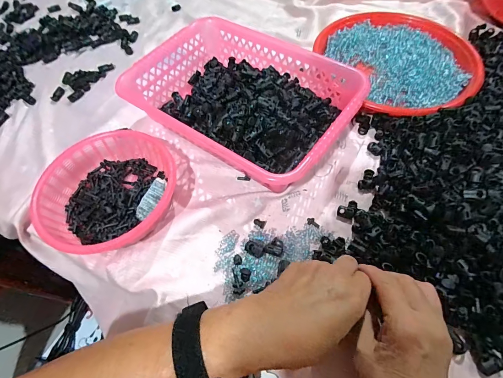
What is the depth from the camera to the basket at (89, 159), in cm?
38.3
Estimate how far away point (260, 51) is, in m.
0.401
